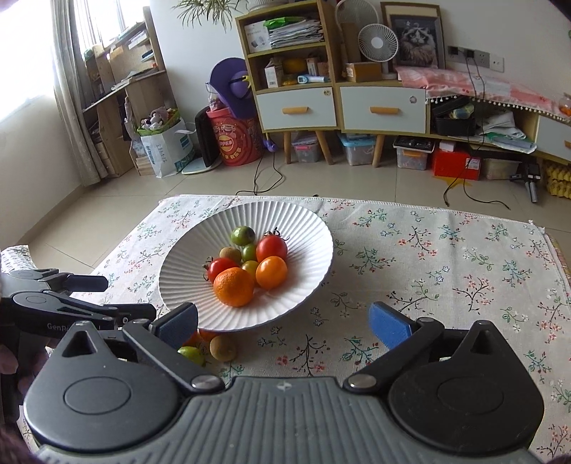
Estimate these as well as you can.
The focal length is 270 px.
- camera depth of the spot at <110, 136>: 1730 mm.
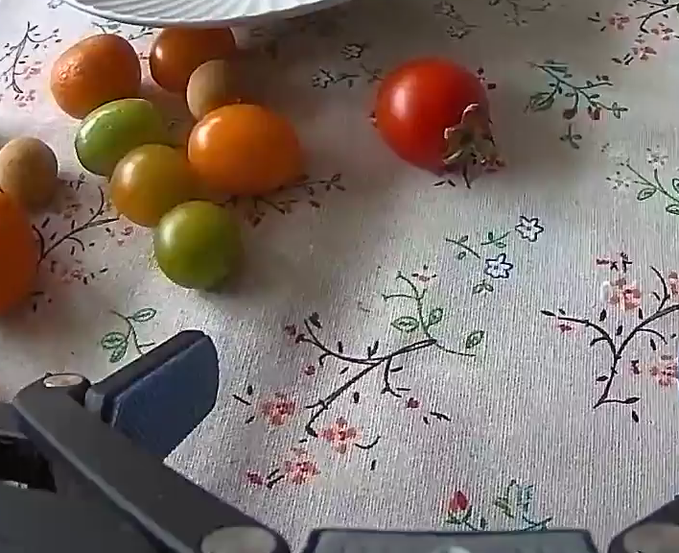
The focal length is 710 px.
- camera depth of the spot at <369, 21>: 282 mm.
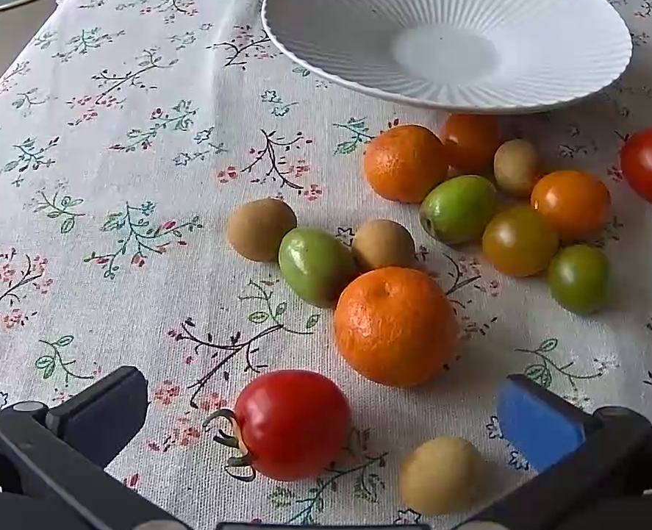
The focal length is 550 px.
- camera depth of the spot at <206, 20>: 358 mm.
